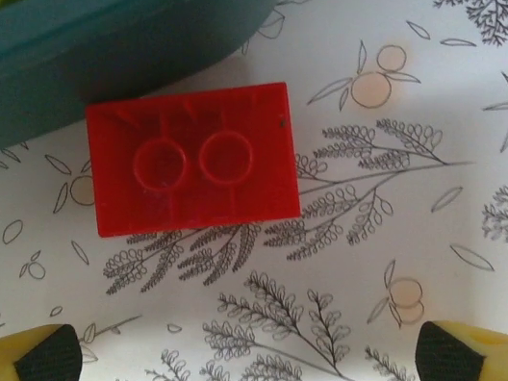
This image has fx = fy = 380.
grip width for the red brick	3.1 cm
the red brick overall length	4.8 cm
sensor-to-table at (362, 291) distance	10.9 cm
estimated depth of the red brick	8.9 cm
